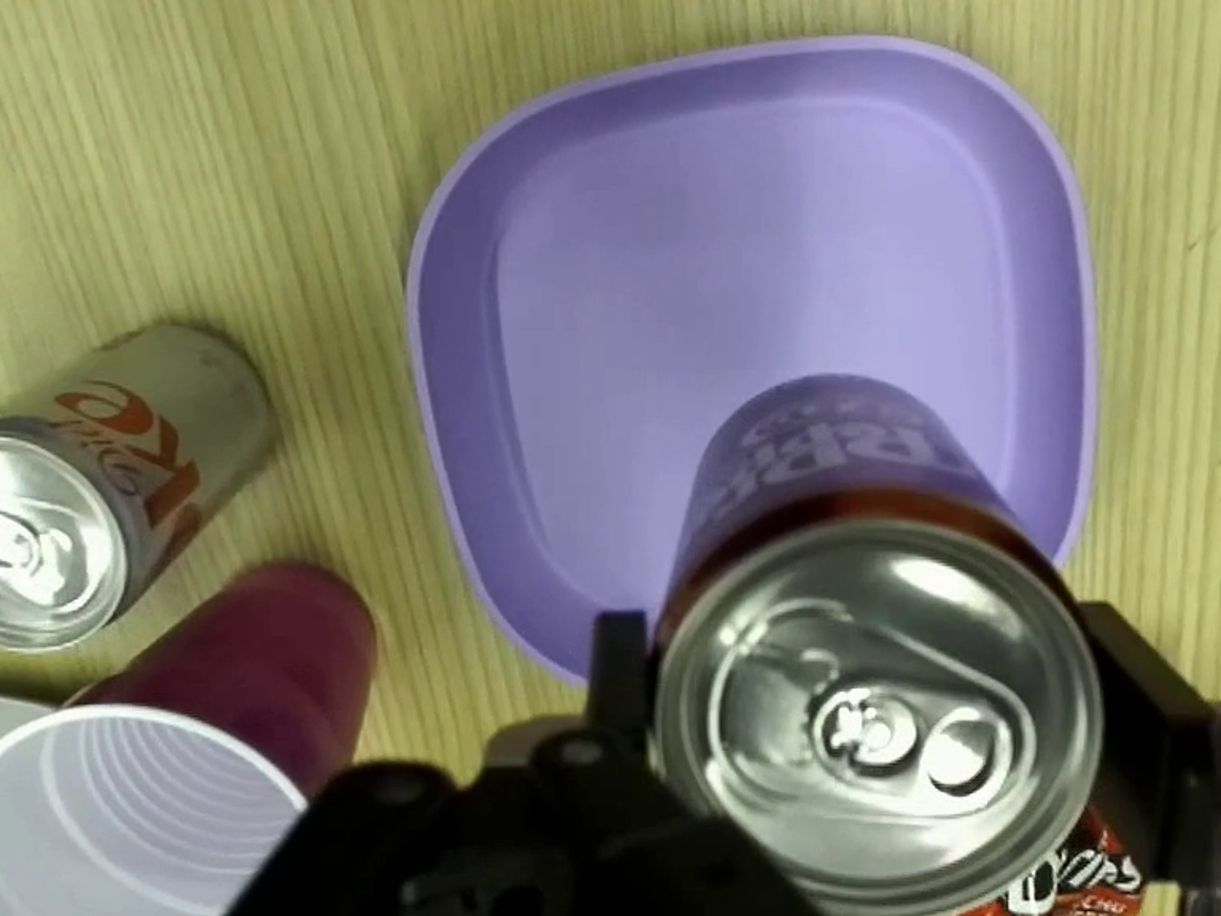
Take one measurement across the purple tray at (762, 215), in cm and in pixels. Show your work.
True size: about 18.4 cm
Edges: (424, 419), (1087, 253)
Size in the image = sqrt((1087 - 424)^2 + (419 - 253)^2) = 683 px
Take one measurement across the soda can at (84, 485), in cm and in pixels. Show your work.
True size: about 5.4 cm
Edges: (32, 388), (142, 591)
Size in the image = sqrt((142 - 32)^2 + (591 - 388)^2) = 231 px
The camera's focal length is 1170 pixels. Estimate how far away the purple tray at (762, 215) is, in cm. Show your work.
Depth = focal length * true size / size in the image = 1170 * 18.4 / 683 = 31.5 cm
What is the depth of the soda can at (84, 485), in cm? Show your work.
Depth = focal length * true size / size in the image = 1170 * 5.4 / 231 = 27.4 cm
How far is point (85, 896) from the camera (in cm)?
30.2
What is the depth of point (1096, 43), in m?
0.313
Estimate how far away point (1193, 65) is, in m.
0.314
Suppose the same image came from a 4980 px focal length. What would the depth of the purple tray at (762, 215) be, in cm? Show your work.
Depth = focal length * true size / size in the image = 4980 * 18.4 / 683 = 134.2 cm
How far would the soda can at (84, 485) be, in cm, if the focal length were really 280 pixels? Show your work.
Depth = focal length * true size / size in the image = 280 * 5.4 / 231 = 6.5 cm
